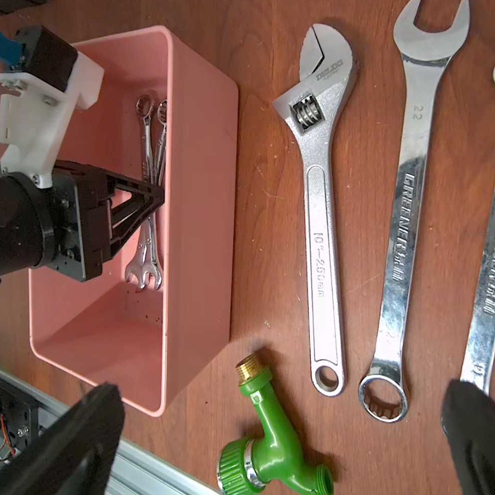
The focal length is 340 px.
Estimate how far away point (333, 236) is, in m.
0.236
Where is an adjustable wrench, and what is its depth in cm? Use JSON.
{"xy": [309, 106], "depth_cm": 23.4}
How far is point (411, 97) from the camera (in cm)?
20.8
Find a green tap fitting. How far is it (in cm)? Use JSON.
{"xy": [256, 461], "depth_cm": 25.5}
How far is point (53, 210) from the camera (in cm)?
23.3
